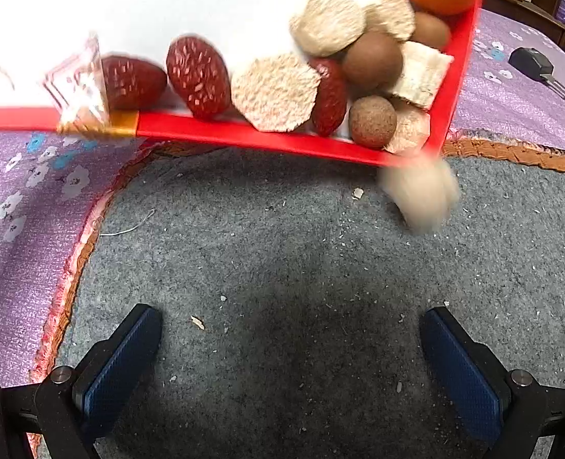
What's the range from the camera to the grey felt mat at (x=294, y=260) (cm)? The depth is 12.3 cm.
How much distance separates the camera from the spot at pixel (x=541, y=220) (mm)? Maybe 131 mm.
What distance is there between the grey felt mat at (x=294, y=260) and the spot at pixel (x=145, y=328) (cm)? It's about 6.1 cm.
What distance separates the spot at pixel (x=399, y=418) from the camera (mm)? Roughly 87 mm from the viewpoint.
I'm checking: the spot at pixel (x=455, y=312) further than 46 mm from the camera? Yes
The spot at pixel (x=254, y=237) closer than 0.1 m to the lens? No
